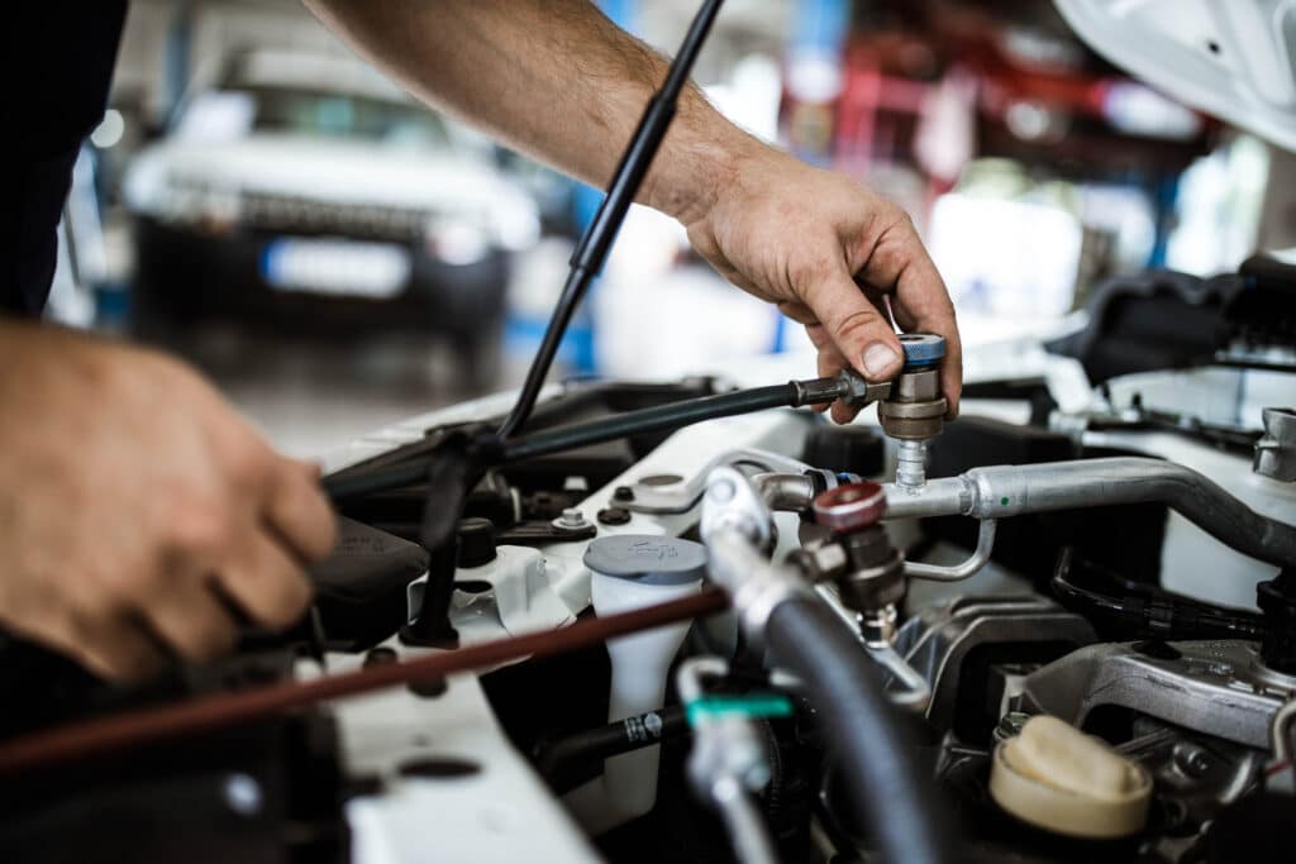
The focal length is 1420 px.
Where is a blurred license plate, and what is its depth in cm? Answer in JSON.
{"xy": [336, 267], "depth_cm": 467.9}
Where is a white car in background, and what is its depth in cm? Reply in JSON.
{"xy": [322, 210], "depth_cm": 463.2}
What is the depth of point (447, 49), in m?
1.533
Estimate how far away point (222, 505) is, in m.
0.903
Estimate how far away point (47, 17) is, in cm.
134.1
